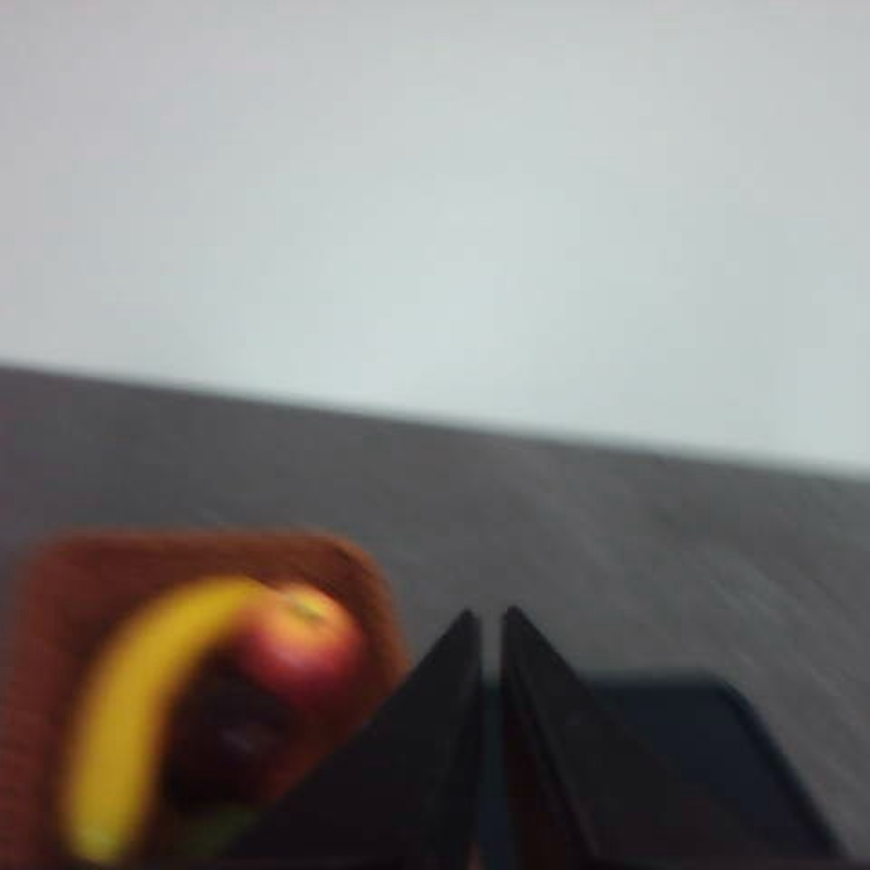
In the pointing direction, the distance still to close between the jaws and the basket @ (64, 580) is 29.4 cm.
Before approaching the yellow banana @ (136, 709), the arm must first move 17.2 cm left and 19.2 cm down.
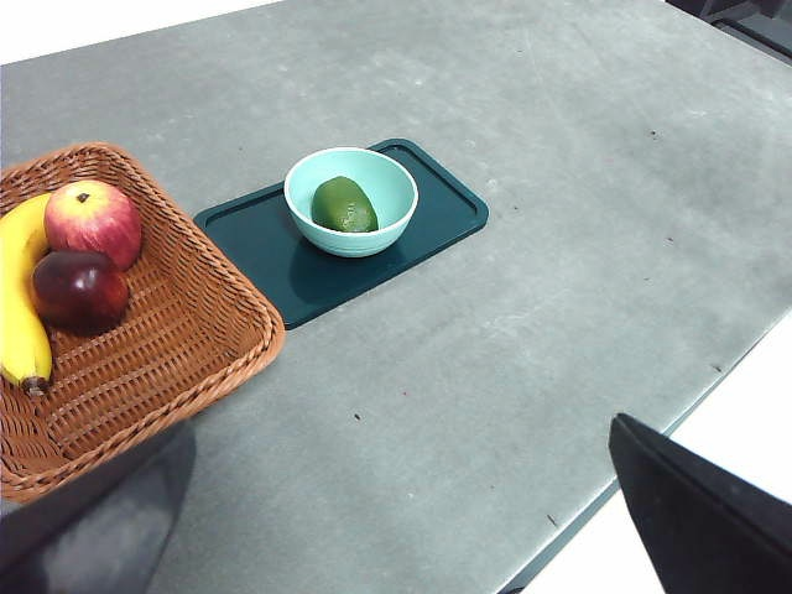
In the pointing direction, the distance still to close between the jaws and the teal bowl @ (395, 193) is 43.3 cm.
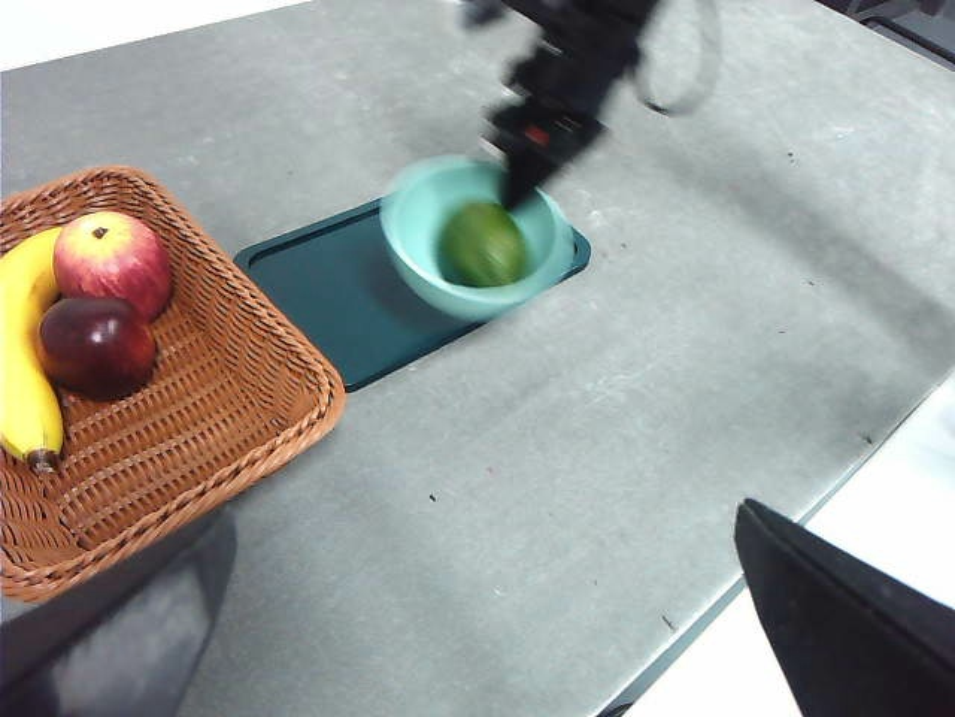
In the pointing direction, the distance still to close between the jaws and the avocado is 39.6 cm.
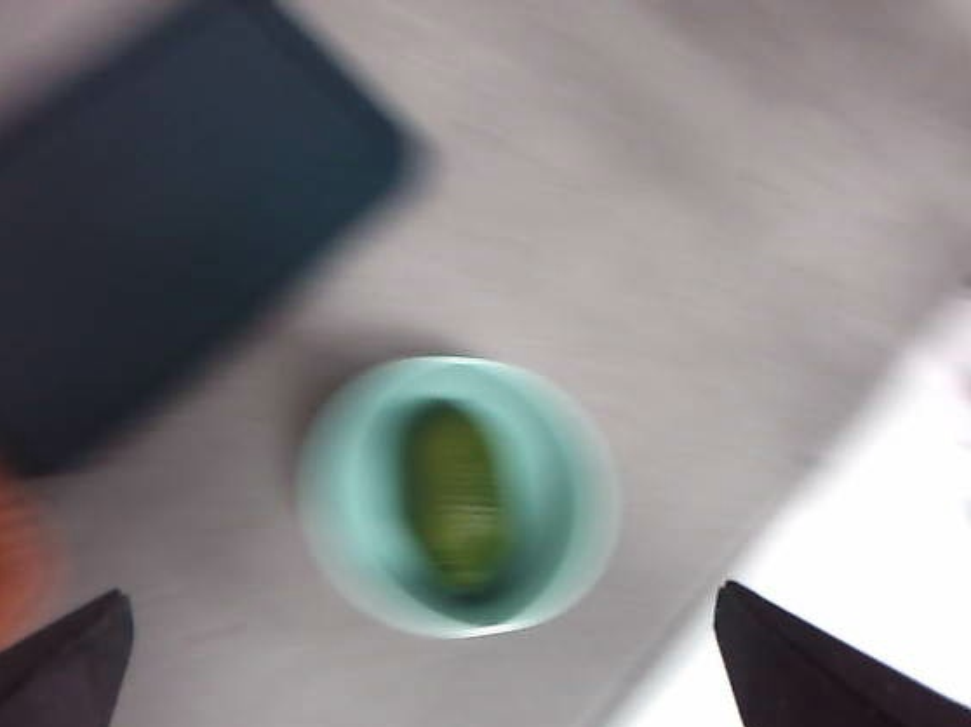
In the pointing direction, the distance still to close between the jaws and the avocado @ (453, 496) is 21.1 cm.
